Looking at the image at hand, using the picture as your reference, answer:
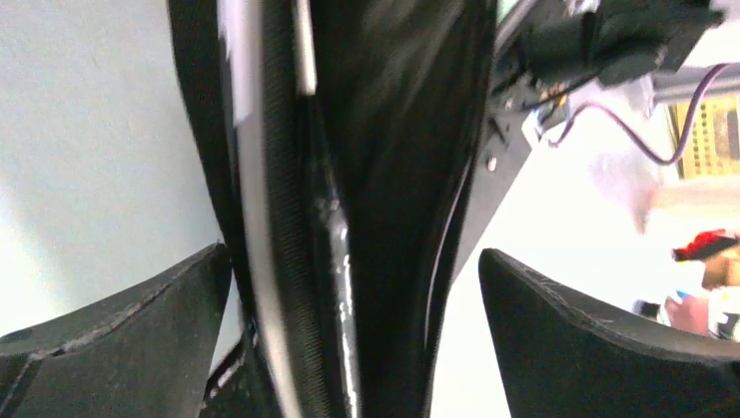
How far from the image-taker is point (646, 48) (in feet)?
1.086

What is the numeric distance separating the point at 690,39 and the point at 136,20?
373 millimetres

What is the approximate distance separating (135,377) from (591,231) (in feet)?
1.888

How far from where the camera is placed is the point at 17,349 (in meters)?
0.063

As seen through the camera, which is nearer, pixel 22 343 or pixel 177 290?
pixel 22 343

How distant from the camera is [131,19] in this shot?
0.210 meters

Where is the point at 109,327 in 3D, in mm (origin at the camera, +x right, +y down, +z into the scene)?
(-49, 22, 79)

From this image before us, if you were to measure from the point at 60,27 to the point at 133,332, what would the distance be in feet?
0.586

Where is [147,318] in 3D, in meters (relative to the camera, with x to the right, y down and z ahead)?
(-0.048, 0.024, 0.091)

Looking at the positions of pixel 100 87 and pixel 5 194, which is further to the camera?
pixel 100 87

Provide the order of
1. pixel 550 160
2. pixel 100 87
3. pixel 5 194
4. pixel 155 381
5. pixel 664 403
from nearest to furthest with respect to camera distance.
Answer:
1. pixel 664 403
2. pixel 155 381
3. pixel 5 194
4. pixel 100 87
5. pixel 550 160

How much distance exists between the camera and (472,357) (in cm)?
40.0

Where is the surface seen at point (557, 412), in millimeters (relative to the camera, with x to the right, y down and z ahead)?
(40, 44, 92)

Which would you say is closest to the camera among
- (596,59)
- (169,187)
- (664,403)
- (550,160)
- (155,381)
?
(664,403)

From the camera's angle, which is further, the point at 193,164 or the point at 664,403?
the point at 193,164

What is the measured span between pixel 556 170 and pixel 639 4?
0.201m

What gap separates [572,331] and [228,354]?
0.702 feet

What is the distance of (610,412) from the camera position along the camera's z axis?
7.4 centimetres

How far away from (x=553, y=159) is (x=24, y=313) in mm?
482

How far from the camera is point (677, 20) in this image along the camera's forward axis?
31.2 centimetres

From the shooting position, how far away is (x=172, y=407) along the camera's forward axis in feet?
0.341

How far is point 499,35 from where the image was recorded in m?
0.413

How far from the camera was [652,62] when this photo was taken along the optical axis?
0.335 metres
